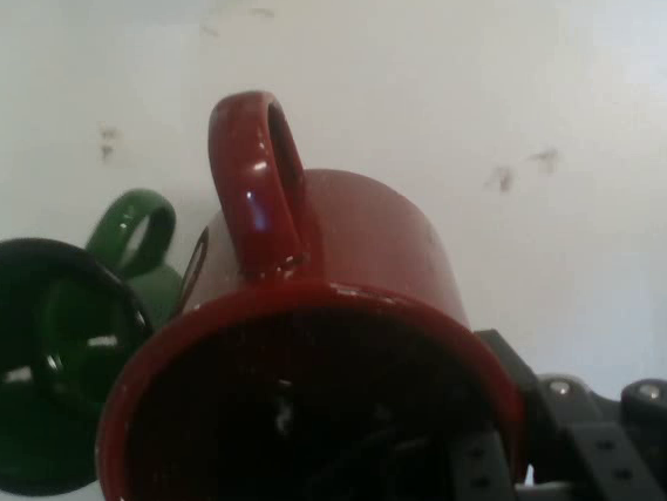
sensor-to-green mug at 56,358 distance	0.325 m
distance from the point at 606,198 to the green mug at 56,358	0.253 m
the point at 606,198 camera range	0.305 m
the point at 65,193 camera depth	0.330 m
estimated depth of the point at 280,73	0.317 m
range to the point at 587,12	0.302 m
